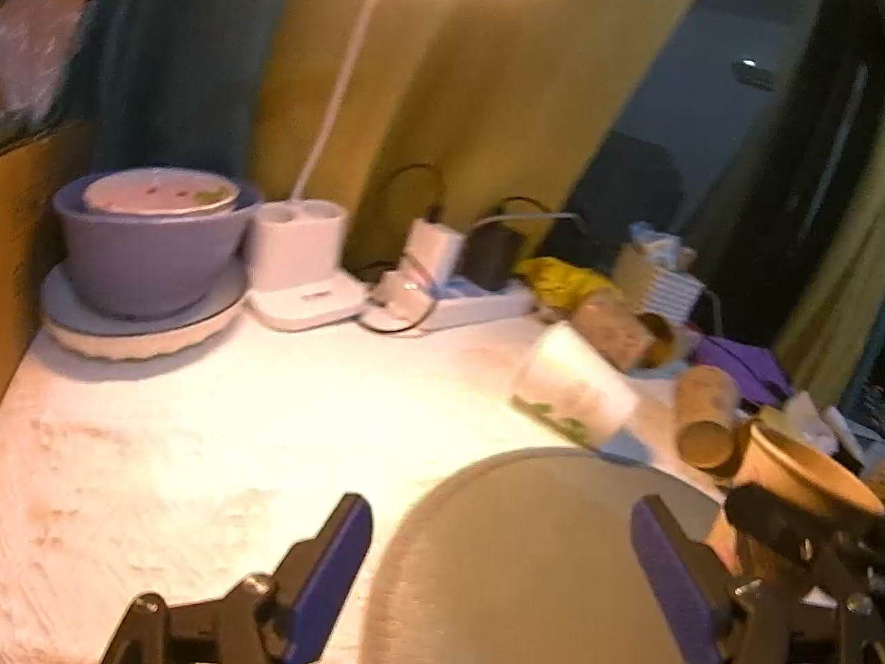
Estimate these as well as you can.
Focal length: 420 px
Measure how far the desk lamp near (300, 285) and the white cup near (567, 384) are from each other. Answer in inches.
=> 9.1 inches
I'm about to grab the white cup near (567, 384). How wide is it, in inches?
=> 3.2 inches
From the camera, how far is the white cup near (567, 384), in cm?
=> 29.2 centimeters
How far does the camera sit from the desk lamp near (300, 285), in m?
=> 0.317 meters
